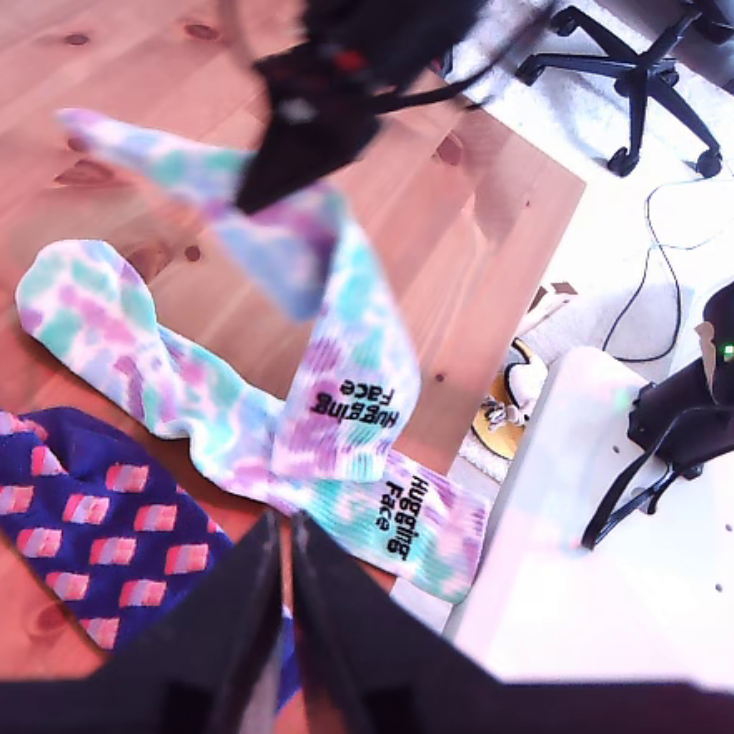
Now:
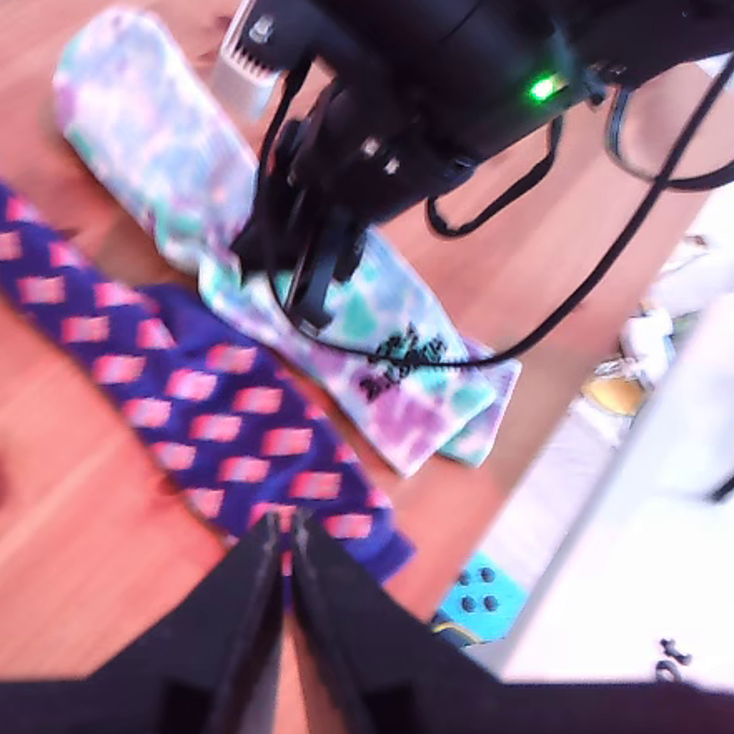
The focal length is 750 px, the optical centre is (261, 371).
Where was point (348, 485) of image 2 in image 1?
hidden
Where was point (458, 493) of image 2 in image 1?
hidden
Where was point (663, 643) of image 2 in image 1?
hidden
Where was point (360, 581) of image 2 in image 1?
on the gripper
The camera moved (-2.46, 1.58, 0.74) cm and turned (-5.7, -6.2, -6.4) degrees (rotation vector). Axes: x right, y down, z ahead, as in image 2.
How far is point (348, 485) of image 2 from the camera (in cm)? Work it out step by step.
Same point in image 1: hidden, so can't triangulate
Depth by eye ≈ 38.1 cm
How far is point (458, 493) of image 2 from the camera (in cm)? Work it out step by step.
Same point in image 1: hidden, so can't triangulate
Depth by eye ≈ 41.9 cm
